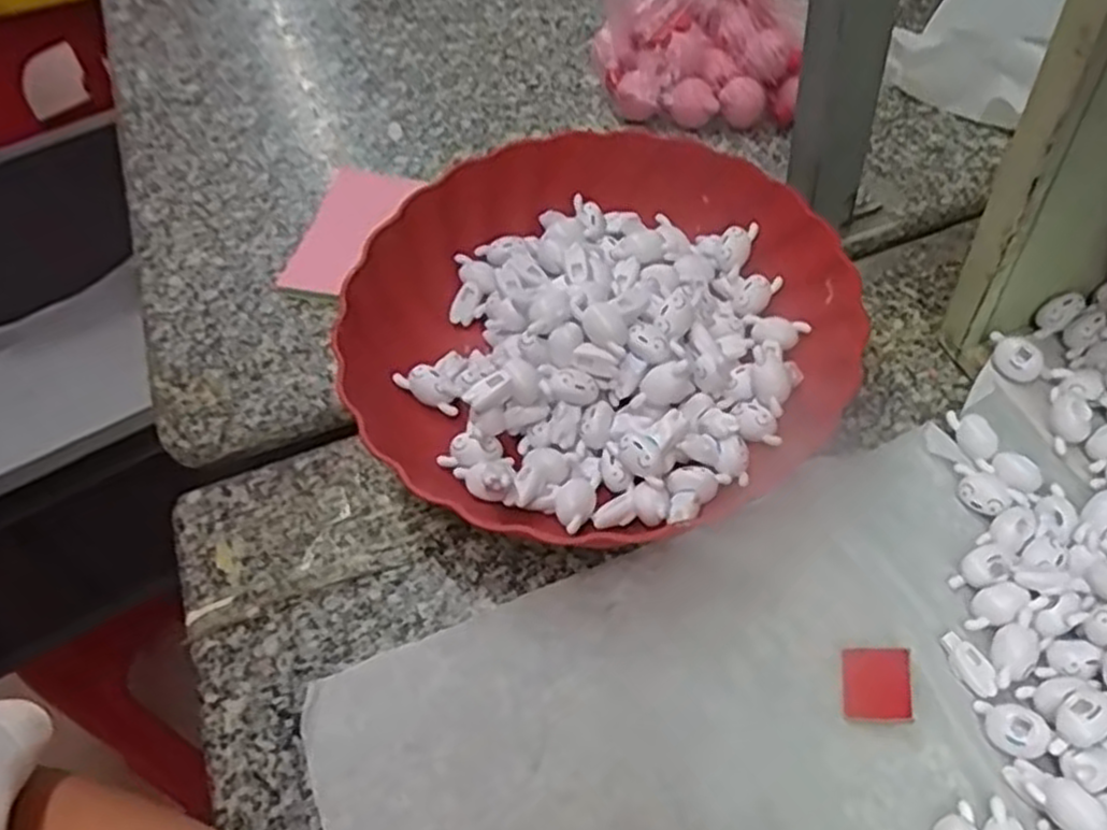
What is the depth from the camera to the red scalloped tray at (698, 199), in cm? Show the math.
Opposite edges: (331, 333), (870, 333)
Actual size parallel to the image plane ≈ 27.4 cm
Size in pixels = 870 - 331 = 539 px
Focal length ≈ 800 px
Depth = focal length · actual size / size in pixels = 800 · 27.4 / 539 = 40.7 cm
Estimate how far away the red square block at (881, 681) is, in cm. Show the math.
Opposite edges: (877, 648), (877, 723)
Actual size parallel to the image plane ≈ 3.1 cm
Size in pixels = 723 - 648 = 75 px
Depth = focal length · actual size / size in pixels = 800 · 3.1 / 75 = 33.1 cm
